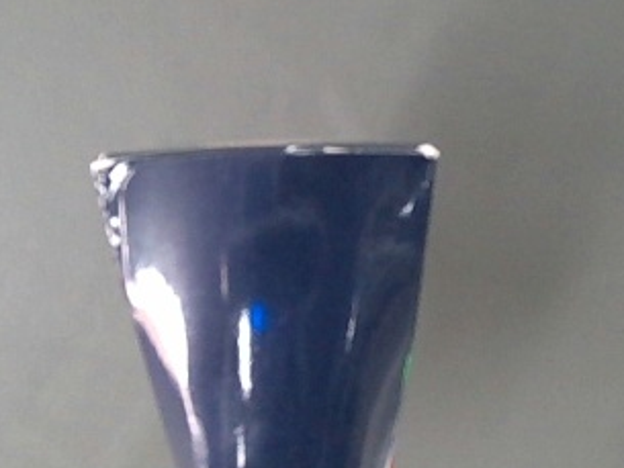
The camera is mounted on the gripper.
> Give a pixel on the blue tube, and its distance along the optical axis in centimetres. Not visible? Then just say "can't see it".
(273,426), 11 cm
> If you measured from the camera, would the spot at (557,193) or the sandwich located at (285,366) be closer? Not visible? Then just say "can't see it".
can't see it
